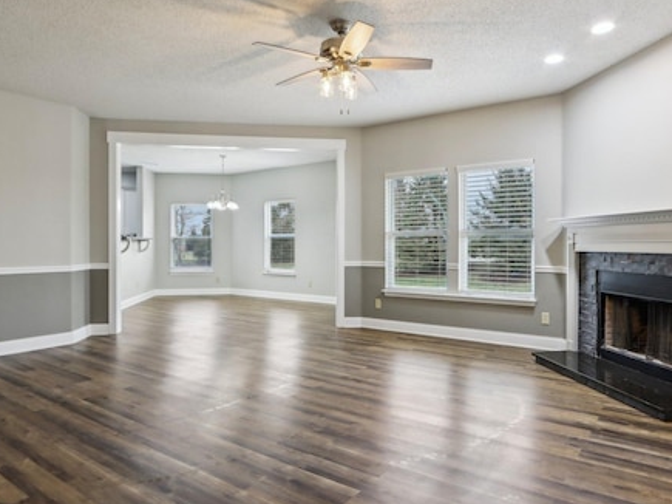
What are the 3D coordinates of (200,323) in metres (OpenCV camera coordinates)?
(-1.93, 1.03, 6.91)

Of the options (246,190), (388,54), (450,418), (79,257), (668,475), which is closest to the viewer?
(668,475)

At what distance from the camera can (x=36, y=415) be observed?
10.9 feet

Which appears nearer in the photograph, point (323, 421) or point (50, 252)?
point (323, 421)

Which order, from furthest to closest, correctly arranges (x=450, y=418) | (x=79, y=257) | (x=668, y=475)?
1. (x=79, y=257)
2. (x=450, y=418)
3. (x=668, y=475)

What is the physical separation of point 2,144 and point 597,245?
19.6 ft

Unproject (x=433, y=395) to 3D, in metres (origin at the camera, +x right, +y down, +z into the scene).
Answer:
(0.75, 1.08, 3.49)

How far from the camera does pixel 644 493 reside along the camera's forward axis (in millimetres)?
2035

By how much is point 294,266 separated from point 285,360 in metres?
4.97

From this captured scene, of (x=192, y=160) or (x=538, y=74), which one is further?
(x=192, y=160)

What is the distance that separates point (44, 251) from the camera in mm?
5450

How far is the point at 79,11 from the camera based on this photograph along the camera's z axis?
3.26 m

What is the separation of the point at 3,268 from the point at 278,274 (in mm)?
5147

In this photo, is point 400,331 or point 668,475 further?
point 400,331

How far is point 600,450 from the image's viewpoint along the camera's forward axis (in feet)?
8.13

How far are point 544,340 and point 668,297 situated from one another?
163cm

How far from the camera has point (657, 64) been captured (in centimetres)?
340

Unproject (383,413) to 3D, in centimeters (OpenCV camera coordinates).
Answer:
(33, 109, 315)

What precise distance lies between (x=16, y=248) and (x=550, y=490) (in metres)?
5.49

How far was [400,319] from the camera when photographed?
598 centimetres

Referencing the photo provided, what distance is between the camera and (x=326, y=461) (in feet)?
8.13

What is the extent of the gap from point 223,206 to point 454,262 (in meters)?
5.37

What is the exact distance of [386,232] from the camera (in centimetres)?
610
